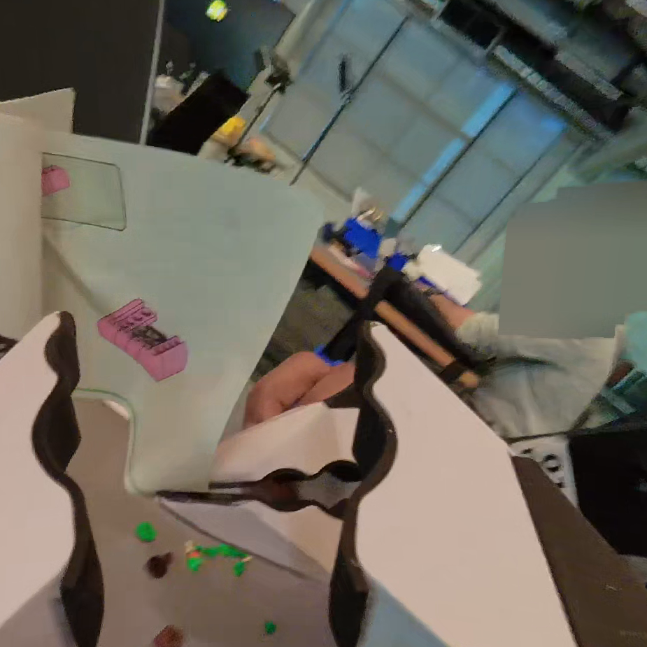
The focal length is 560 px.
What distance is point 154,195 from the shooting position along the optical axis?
155mm

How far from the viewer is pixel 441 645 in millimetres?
64

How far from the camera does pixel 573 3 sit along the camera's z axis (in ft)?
16.55

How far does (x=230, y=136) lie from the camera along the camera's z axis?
13.497 feet

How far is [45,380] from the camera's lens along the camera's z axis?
0.10 m

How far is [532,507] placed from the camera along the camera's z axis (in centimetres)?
8.5

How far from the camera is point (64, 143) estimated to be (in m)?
0.15

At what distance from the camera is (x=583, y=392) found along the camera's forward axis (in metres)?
1.94
